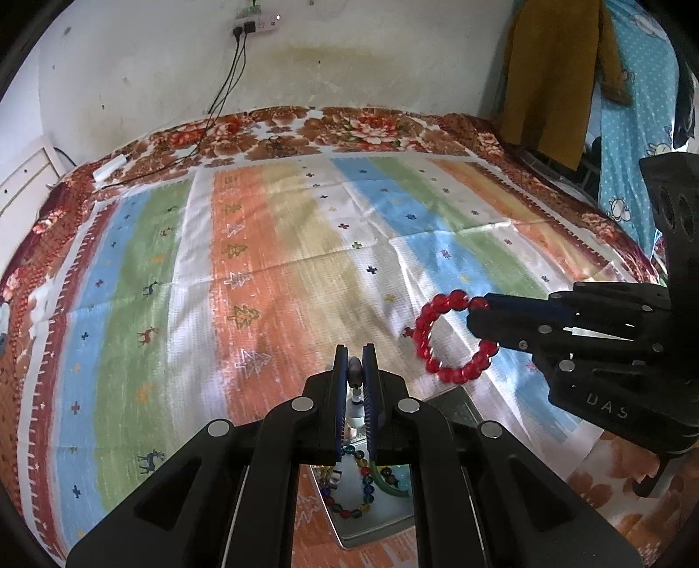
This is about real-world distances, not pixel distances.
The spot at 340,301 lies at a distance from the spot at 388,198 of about 309mm.
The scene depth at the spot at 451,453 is 56mm.
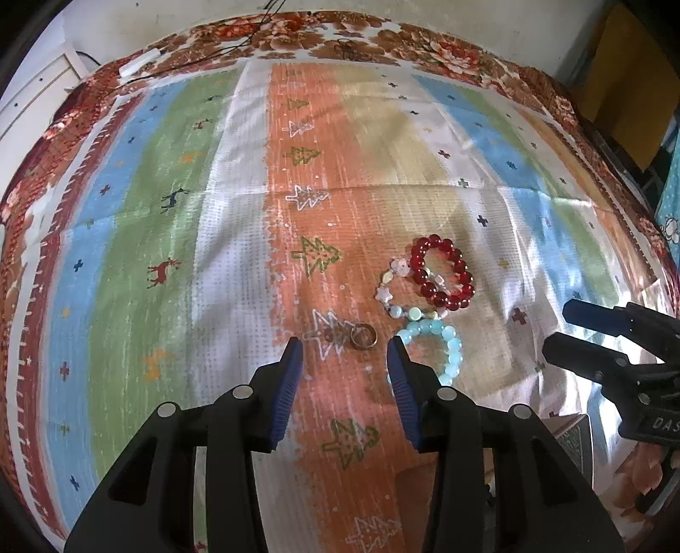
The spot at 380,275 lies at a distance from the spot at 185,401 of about 185mm.
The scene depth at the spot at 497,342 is 205mm.
